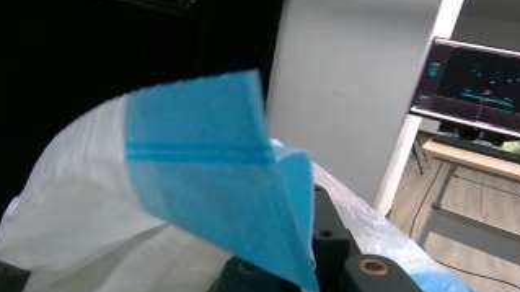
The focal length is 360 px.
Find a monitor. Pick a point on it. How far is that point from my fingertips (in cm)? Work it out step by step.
Where the fingertips would meet: pixel (287, 215), depth ≈ 11.2 cm
Monitor: pixel (497, 90), depth ≈ 154.4 cm
Forward = object depth - fingertip depth = 154.4 - 11.2 = 143.2 cm
Right of the fingertips ≈ 104.2 cm
Down from the fingertips ≈ -44.4 cm
Distance = sqrt(forward^2 + right^2 + down^2) = sqrt(143.2^2 + 104.2^2 + (-44.4)^2) = 182.6 cm
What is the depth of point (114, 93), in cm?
134.5
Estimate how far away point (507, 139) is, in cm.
164.7
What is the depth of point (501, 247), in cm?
167.8
